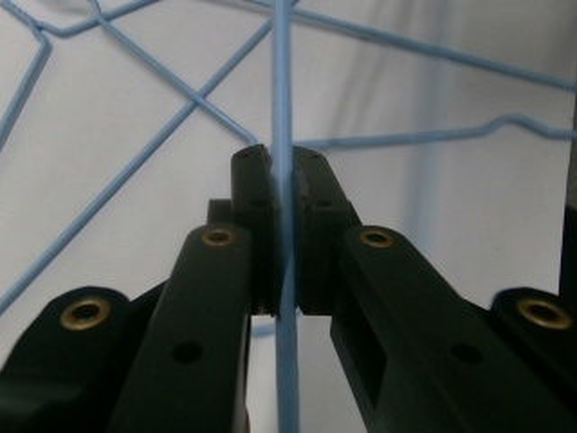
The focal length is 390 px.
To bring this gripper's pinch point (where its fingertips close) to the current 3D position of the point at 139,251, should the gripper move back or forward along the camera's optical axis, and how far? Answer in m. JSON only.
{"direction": "forward", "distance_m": 0.088}

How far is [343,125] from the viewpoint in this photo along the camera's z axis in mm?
233

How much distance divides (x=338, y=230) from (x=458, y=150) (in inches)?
7.08

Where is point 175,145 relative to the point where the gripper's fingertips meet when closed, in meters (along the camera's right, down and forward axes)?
(-0.059, -0.036, 0.111)

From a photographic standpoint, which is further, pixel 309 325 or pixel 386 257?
pixel 309 325

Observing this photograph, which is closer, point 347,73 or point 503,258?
point 503,258

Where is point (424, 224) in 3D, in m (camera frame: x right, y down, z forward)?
(0.073, 0.004, 0.218)

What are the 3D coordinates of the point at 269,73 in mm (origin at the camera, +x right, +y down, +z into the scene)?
(-12, -88, 241)

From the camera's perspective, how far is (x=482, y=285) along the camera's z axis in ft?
0.686

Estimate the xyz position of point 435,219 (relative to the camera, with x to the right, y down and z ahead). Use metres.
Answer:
(0.079, 0.001, 0.219)

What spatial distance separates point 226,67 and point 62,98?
3.94 inches

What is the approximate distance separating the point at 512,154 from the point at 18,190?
0.914 feet

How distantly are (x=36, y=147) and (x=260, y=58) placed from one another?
143mm

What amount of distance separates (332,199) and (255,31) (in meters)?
0.203

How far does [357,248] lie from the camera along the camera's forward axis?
0.246 feet

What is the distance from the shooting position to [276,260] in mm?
87

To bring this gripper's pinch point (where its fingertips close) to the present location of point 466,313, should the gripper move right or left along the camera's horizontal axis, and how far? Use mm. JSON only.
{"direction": "right", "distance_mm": 31}

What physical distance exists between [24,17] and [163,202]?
0.533ft

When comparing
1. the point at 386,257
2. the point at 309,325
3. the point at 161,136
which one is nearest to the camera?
the point at 386,257

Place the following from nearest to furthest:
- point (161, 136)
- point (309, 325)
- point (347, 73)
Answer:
point (309, 325) < point (161, 136) < point (347, 73)

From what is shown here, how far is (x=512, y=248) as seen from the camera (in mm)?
218

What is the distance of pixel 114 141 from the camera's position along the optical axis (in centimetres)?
21.5

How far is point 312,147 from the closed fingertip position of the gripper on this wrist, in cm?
12.5

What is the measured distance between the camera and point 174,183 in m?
0.211

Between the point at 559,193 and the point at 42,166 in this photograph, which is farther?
the point at 559,193

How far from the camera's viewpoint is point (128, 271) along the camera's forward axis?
19.2 cm

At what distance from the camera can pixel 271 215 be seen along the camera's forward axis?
0.084 metres
